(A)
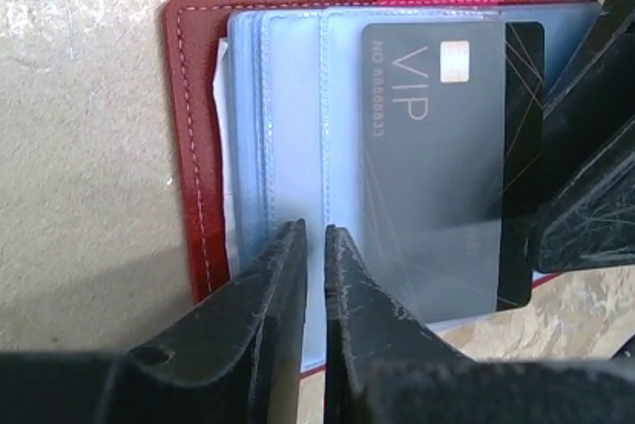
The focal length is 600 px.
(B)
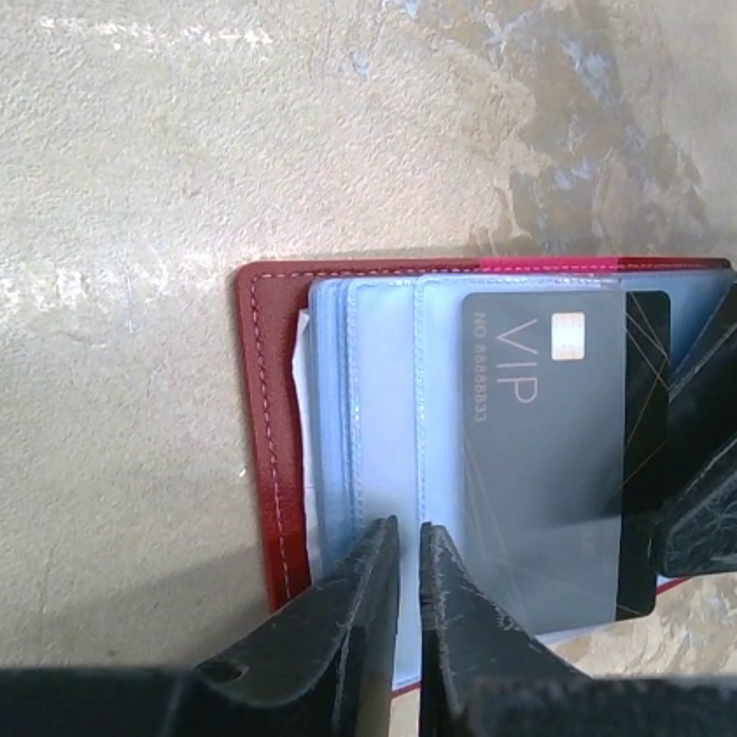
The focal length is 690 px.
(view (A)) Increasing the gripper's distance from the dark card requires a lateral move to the left.
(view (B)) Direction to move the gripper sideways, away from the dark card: left.
